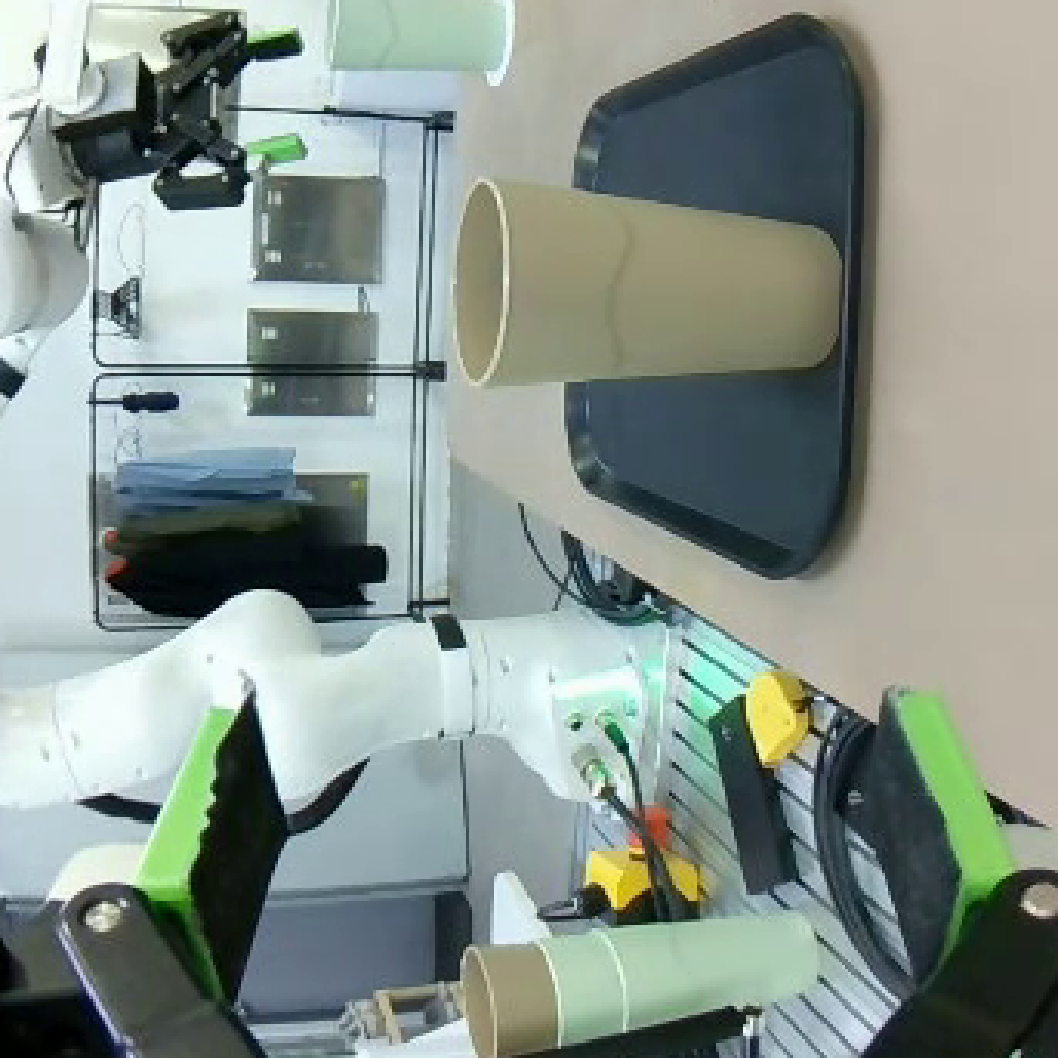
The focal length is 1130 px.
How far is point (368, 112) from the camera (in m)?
4.328
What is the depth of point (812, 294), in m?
0.473
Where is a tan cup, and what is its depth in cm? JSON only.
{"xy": [581, 288], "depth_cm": 42.7}
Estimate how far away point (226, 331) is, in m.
4.255
